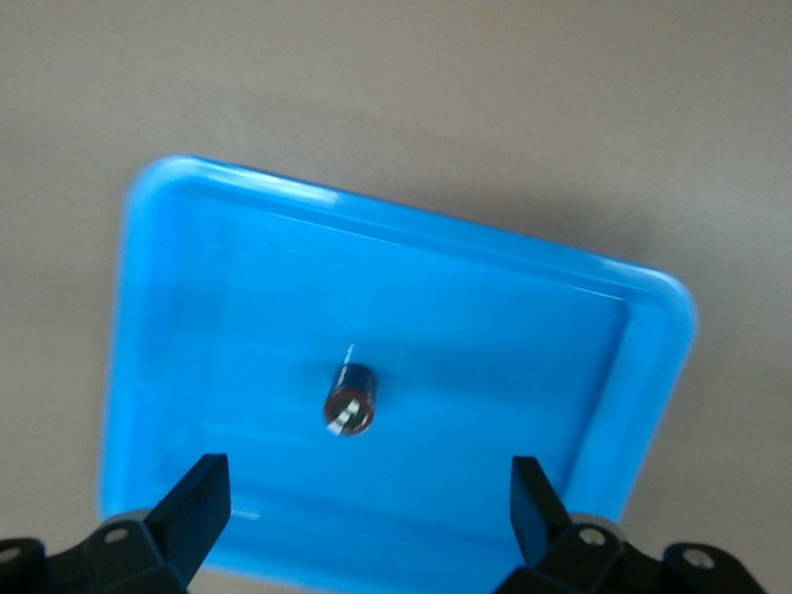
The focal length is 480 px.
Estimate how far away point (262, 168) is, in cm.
28.7
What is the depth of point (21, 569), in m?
0.094
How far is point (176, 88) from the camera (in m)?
0.276
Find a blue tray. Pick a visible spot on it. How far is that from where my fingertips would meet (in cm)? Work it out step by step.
Where the fingertips would meet: pixel (369, 483), depth ≈ 16.4 cm
Blue tray: pixel (507, 345), depth ≈ 31.3 cm
Forward = object depth - fingertip depth = 31.3 - 16.4 = 14.9 cm
Right of the fingertips ≈ 8.1 cm
Down from the fingertips ≈ -3.4 cm
Total distance = √(forward² + right² + down²) = √(14.9² + 8.1² + (-3.4)²) = 17.3 cm
